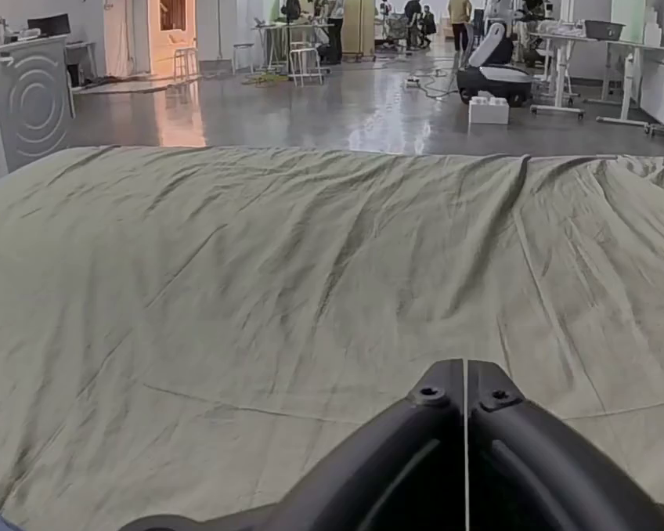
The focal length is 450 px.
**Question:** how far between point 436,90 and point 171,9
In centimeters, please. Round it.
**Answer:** Just about 515 cm.

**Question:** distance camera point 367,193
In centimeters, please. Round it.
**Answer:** It's about 80 cm away.

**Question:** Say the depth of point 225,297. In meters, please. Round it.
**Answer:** The camera is 0.55 m from point 225,297.

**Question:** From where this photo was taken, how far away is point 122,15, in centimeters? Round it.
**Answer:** 634 cm.

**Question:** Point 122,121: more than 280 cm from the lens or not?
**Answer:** Yes.

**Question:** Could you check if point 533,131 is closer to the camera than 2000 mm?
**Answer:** No.

